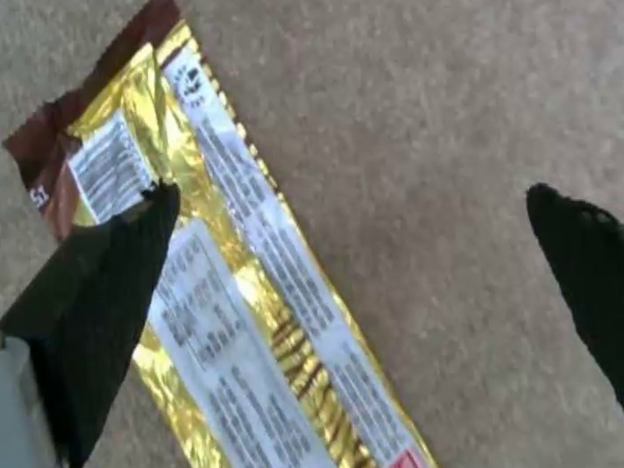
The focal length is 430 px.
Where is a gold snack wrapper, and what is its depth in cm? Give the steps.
Location: (262, 215)
Edge pixels: (267, 271), (309, 248)
Apparent span = √((309 - 267)² + (271 - 248)²) = 48 px
True span ≈ 1.8 cm
Distance = focal length · true span / apparent span = 430 · 1.8 / 48 = 16.1 cm
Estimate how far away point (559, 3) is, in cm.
20.1
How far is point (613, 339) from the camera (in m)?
0.090
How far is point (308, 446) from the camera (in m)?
0.164
